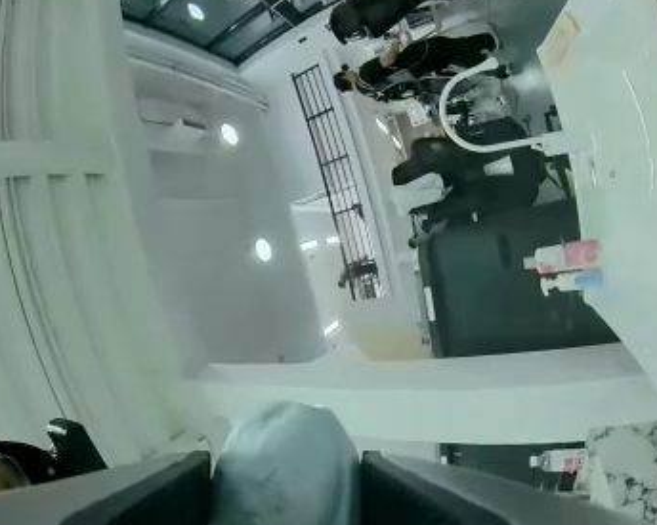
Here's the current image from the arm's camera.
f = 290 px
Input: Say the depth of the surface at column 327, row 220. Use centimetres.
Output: Around 714.9 centimetres
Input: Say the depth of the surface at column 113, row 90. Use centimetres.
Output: Around 139.0 centimetres
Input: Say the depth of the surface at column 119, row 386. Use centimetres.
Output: Around 127.2 centimetres
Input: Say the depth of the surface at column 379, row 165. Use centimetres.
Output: Around 629.4 centimetres
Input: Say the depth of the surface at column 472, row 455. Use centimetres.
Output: Around 102.5 centimetres
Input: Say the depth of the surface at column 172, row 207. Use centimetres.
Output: Around 475.5 centimetres
